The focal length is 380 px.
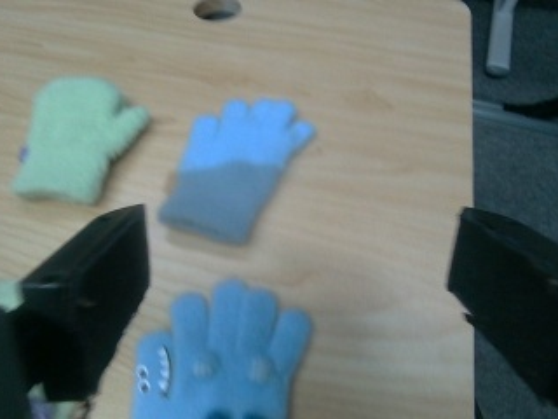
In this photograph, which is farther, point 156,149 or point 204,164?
point 156,149

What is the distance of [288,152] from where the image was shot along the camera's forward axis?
0.871ft

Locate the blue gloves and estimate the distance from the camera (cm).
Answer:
[229, 358], 19.1 cm

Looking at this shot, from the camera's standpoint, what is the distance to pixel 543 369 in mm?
67

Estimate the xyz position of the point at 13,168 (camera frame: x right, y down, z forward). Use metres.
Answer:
(-0.195, -0.030, 0.267)

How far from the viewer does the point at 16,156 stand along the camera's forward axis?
0.273 meters

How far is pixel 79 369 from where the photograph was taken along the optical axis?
0.211ft

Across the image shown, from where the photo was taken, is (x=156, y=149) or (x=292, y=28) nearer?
(x=156, y=149)

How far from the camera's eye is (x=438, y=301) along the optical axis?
22.1 centimetres

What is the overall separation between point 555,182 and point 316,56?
3.113ft

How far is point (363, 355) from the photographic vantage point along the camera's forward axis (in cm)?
20.3

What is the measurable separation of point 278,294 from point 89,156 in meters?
0.155

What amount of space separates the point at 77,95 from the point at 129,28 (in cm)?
13.1

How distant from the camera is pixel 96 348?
0.223ft

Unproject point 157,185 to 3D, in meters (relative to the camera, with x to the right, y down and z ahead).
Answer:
(-0.085, -0.016, 0.261)

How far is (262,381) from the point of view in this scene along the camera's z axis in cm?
18.5

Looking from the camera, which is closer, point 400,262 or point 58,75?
point 400,262

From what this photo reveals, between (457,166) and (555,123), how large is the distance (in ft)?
3.603
